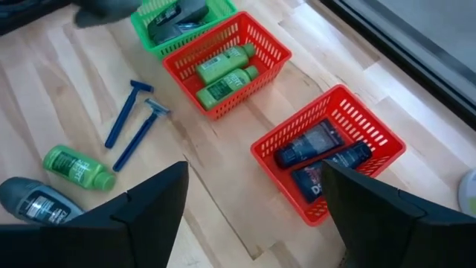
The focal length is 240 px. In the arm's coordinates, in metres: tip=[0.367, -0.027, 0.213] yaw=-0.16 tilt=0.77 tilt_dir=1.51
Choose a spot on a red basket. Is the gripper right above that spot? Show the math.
Red basket: pixel (338, 106)
Going straight down, the gripper lands at: (261, 215)
Offset right in the picture ≈ 0.111 m
Offset up in the picture ≈ 0.139 m
Picture right, in the arm's axes = (cos(yaw), sin(yaw)) = (cos(-0.16), sin(-0.16)) = (0.987, -0.159)
Picture up, in the arm's axes = (-sin(yaw), cos(yaw)) = (0.159, 0.987)
Move = offset right × picture right + offset up × picture up = 0.111 × (0.987, -0.159) + 0.139 × (0.159, 0.987) = (0.132, 0.120) m
Goal = tip + move = (0.367, -0.027) + (0.132, 0.120) = (0.499, 0.093) m
Length of the move = √(0.132² + 0.120²) = 0.178 m
Lined up (within 0.02 m)? 0.178 ≥ 0.02, so no
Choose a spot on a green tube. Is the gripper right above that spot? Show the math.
Green tube: pixel (65, 162)
Going straight down, the gripper lands at: (261, 215)
Offset right in the picture ≈ -0.260 m
Offset up in the picture ≈ 0.064 m
Picture right, in the arm's axes = (cos(yaw), sin(yaw)) = (cos(-0.16), sin(-0.16)) = (0.987, -0.159)
Picture up, in the arm's axes = (-sin(yaw), cos(yaw)) = (0.159, 0.987)
Move = offset right × picture right + offset up × picture up = -0.260 × (0.987, -0.159) + 0.064 × (0.159, 0.987) = (-0.246, 0.105) m
Goal = tip + move = (0.367, -0.027) + (-0.246, 0.105) = (0.121, 0.078) m
Length of the move = √((-0.246)² + 0.105²) = 0.267 m
Lined up (within 0.02 m)? 0.267 ≥ 0.02, so no
